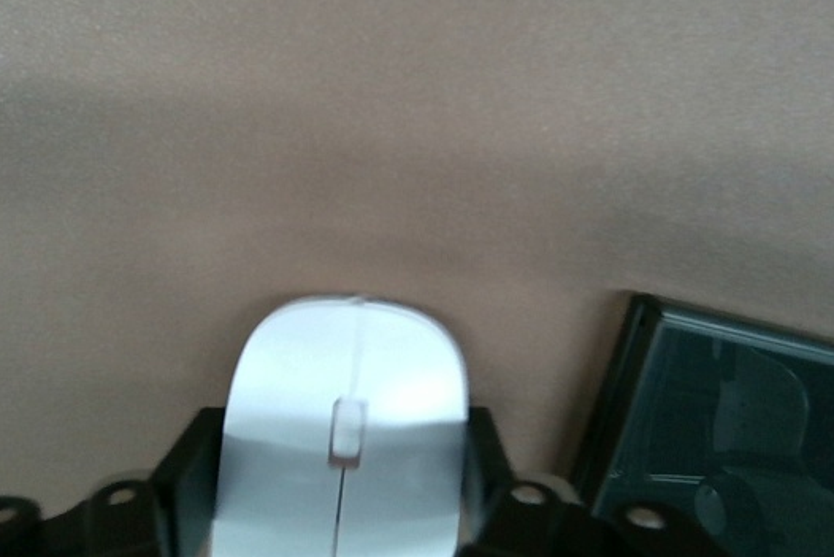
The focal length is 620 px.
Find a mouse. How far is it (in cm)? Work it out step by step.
Position in the image: (348, 407)
Edge pixels: (222, 448), (462, 465)
Size in pixels = √((462 - 222)² + (465 - 448)²) = 241 px
Physical size ≈ 5.3 cm
Distance from the camera = focal length · physical size / size in pixels = 620 · 5.3 / 241 = 13.6 cm
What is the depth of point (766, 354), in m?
0.138
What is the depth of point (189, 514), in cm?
13.1
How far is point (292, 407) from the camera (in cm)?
13.2
